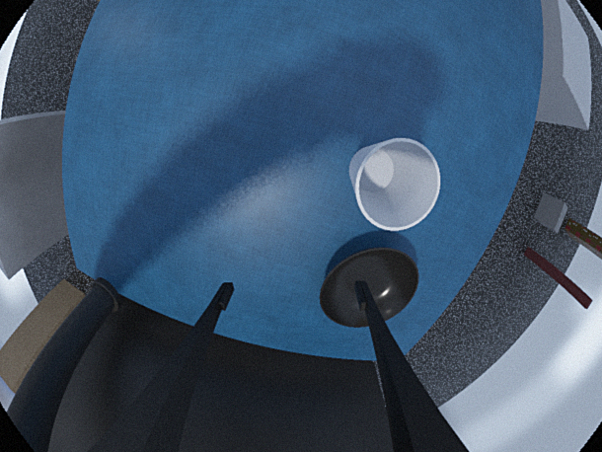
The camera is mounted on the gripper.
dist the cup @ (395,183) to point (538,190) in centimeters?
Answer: 219.7 centimeters
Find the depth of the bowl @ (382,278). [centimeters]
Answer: 33.5 centimeters
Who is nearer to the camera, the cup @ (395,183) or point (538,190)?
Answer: The cup @ (395,183)
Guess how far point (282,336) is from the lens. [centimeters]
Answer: 39.5 centimeters
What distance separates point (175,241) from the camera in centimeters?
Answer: 30.9 centimeters
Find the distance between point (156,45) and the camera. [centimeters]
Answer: 18.7 centimeters
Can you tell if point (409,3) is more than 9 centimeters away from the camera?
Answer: Yep
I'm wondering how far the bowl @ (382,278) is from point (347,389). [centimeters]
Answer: 37.5 centimeters
